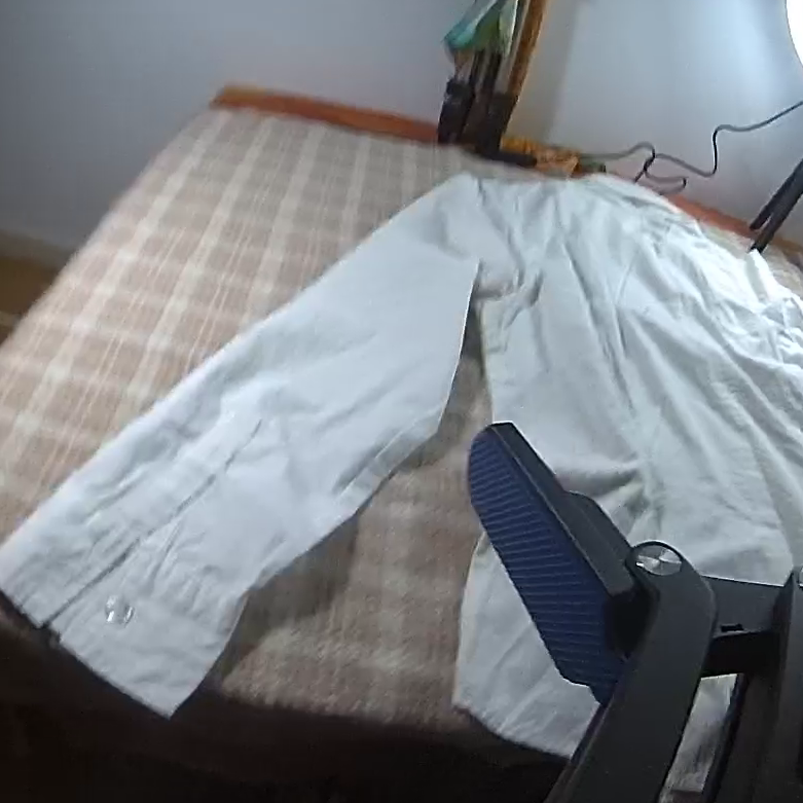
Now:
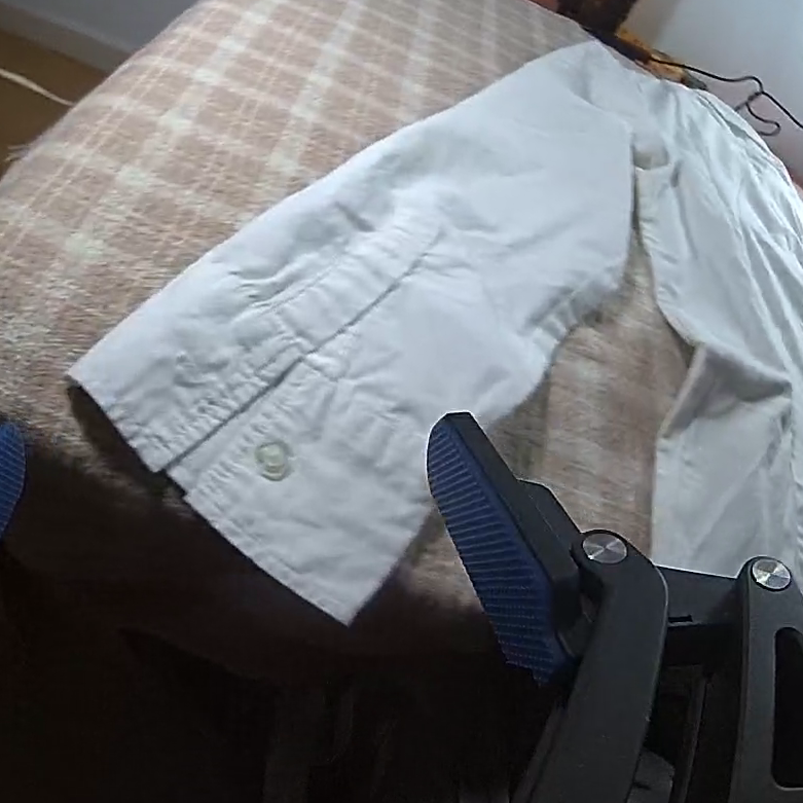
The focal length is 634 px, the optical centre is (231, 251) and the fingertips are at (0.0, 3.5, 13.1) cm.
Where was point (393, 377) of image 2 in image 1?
[202, 549]
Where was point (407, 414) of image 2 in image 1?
[210, 574]
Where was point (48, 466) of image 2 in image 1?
out of view
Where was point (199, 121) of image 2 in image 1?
[74, 368]
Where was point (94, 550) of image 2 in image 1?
[24, 677]
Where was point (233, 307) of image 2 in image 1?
[86, 513]
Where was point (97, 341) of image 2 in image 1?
[0, 545]
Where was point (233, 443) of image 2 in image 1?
[90, 603]
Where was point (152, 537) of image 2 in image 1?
[48, 665]
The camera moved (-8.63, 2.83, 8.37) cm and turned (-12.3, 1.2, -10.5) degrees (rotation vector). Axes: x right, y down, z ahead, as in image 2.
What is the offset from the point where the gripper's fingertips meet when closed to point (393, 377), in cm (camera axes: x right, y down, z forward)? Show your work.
Same point in image 1: (202, 549)
Lens distortion: significant, but it mostly cancels in the depth
Without the rotation = (202, 549) rotated by (12.3, -1.2, 10.5) degrees = (153, 387)
Disparity in x = 153 − 393 = -240 px
Pixels from centre = 153 − 231 = -78 px
Depth = (focal length × move right − pixels from centre × move ahead) ÷ disparity = (634 × (-8.63) − (-78) × 8.37) ÷ (-240) = (-5471.42 − (-652.86)) ÷ (-240) = -4818.56 ÷ (-240) = 20.1 cm
Right of the camera ≈ 5.3 cm
Down from the camera ≈ 4.2 cm
From the fingertips = (right, down, depth) − fingertips = (5.3, 4.2, 20.1) − (0.0, 3.5, 13.1) = (5.3, 0.7, 7.0) cm
Between the fingers? no
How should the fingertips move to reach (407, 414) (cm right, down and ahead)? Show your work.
Same point in image 1: (210, 574)
Lens distortion: significant, but it mostly cancels in the depth
Without the rotation = (210, 574) rotated by (12.3, -1.2, 10.5) degrees = (157, 409)
Disparity in x = 157 − 407 = -250 px
Pixels from centre = 157 − 231 = -74 px
Depth = (focal length × move right − pixels from centre × move ahead) ÷ disparity = (634 × (-8.63) − (-74) × 8.37) ÷ (-250) = (-5471.42 − (-619.38)) ÷ (-250) = -4852.04 ÷ (-250) = 19.4 cm
Right of the camera ≈ 5.7 cm
Down from the camera ≈ 5.3 cm
From the fingertips = (right, down, depth) − fingertips = (5.7, 5.3, 19.4) − (0.0, 3.5, 13.1) = (5.7, 1.8, 6.3) cm
Between the fingers? no
